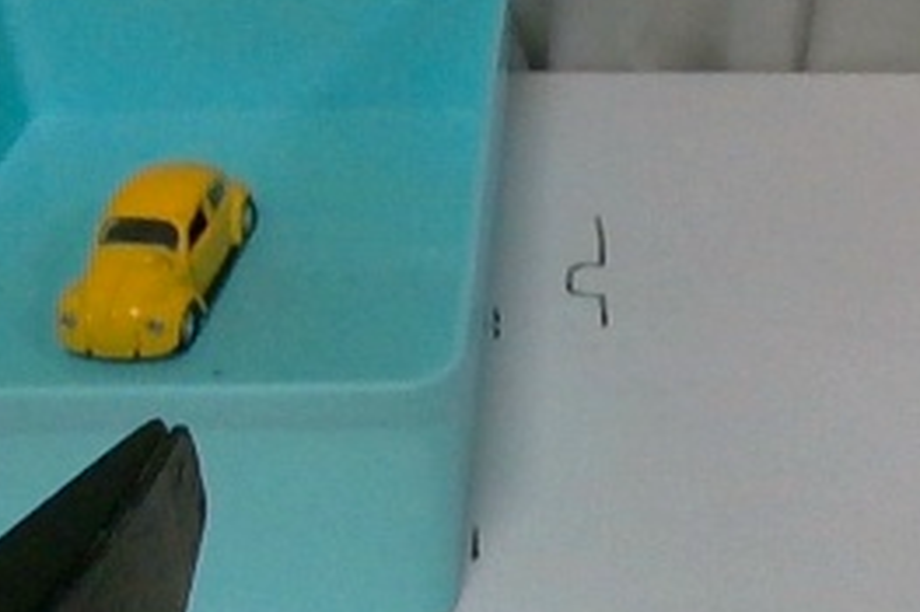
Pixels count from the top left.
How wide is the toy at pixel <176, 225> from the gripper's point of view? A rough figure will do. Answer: 45 mm
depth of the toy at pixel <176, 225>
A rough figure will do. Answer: 490 mm
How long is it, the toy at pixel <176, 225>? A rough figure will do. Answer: 77 mm
